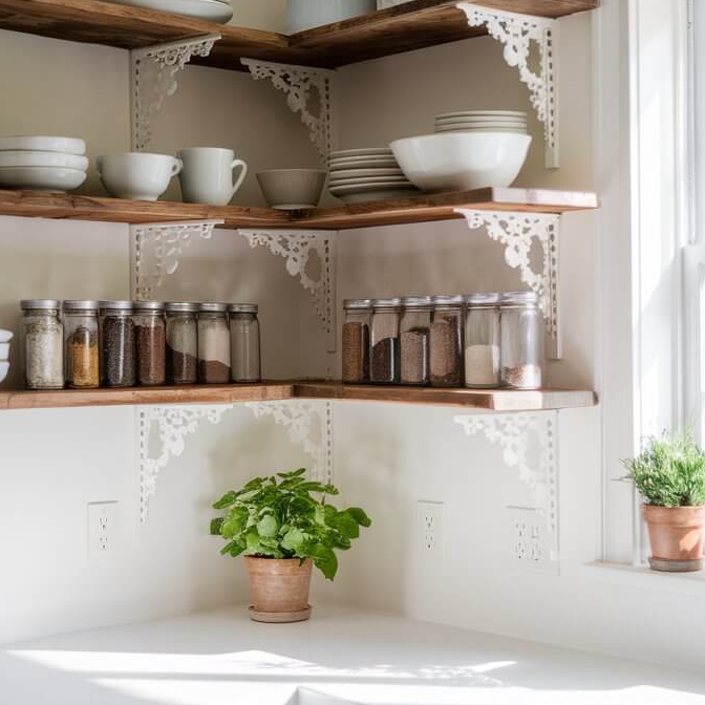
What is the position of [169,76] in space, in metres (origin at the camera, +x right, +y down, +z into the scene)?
(-0.38, -0.57, 2.61)

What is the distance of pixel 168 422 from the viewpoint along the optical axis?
8.45 ft

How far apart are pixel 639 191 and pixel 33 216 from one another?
1147mm

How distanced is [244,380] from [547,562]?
0.71 meters

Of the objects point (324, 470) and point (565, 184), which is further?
point (324, 470)

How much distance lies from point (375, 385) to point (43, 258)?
71 cm

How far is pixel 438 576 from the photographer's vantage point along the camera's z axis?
8.80 feet

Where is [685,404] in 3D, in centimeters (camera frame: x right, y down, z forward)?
(62, 10, 239)

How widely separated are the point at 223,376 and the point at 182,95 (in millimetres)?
643

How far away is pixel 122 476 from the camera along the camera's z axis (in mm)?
2634

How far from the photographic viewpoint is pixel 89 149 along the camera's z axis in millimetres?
2573

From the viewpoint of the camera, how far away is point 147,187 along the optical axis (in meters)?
2.39

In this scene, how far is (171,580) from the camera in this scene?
2718 millimetres

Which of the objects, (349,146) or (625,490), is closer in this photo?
(625,490)

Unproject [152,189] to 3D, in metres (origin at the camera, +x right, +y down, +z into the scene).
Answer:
(-0.38, -0.31, 2.40)

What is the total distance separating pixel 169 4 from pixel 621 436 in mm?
1168

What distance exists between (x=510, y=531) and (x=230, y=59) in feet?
3.79

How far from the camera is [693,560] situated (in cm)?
225

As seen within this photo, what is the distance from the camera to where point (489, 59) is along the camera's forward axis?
8.52ft

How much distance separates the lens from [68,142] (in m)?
2.23
